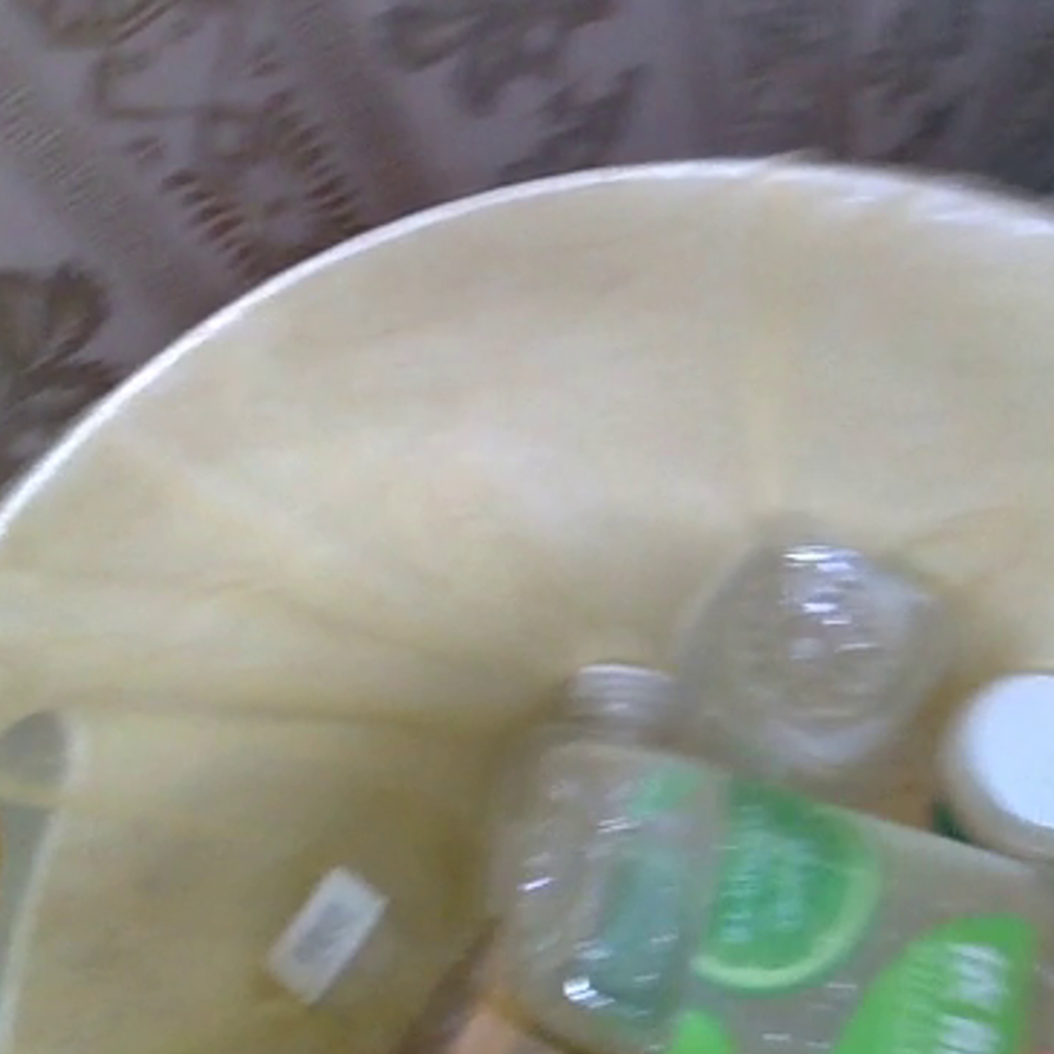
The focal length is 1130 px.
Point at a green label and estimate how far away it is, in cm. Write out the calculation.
Location: (795, 876)
Edges: (773, 991), (813, 804)
Span in the image = √((813 - 773)² + (991 - 804)²) = 191 px
Physical span ≈ 3.8 cm
Depth = focal length × physical span / span in the image = 1130 × 3.8 / 191 = 22.5 cm
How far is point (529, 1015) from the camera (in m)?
0.248
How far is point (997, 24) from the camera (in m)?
0.399
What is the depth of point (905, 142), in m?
0.413
